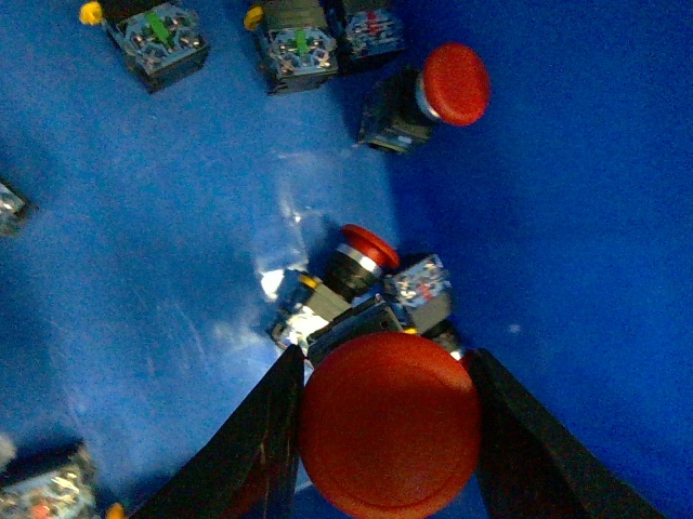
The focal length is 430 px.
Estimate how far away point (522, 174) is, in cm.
20.4
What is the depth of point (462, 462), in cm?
8.0
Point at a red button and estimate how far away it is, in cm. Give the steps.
Pixel: (456, 76)
Opposite edges: (456, 43), (456, 124)
Size in pixels = 124 - 43 = 81 px
True size ~ 3.7 cm
Distance = focal length * true size / size in pixels = 430 * 3.7 / 81 = 19.6 cm
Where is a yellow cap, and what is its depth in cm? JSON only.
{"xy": [92, 18], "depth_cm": 17.9}
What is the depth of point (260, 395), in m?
0.08
